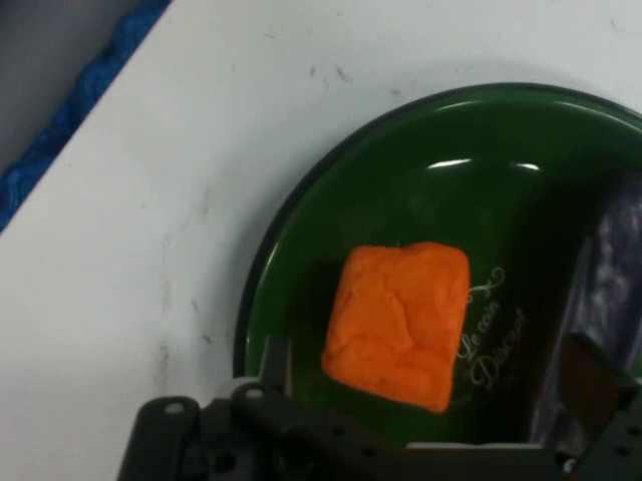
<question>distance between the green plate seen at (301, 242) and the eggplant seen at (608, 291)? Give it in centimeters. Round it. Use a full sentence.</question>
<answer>In the real scene, the green plate seen at (301, 242) and the eggplant seen at (608, 291) are separated by 12cm, point to point.</answer>
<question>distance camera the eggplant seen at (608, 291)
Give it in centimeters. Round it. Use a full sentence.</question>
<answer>The distance from the camera to the eggplant seen at (608, 291) is 23cm.</answer>
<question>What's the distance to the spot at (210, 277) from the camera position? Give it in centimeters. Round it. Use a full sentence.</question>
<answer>The camera is separated from the spot at (210, 277) by 27cm.</answer>
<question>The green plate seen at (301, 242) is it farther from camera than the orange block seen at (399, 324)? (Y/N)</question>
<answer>Y</answer>
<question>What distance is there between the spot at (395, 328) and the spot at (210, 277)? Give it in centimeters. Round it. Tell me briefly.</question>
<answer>Straight-line distance, the spot at (395, 328) to the spot at (210, 277): 9cm.</answer>
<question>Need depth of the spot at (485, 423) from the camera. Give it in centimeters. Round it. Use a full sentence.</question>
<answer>The spot at (485, 423) lies at roughly 26cm from the camera.</answer>
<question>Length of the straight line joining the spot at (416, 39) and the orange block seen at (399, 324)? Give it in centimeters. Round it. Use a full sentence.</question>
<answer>The distance from the spot at (416, 39) to the orange block seen at (399, 324) is 15cm.</answer>
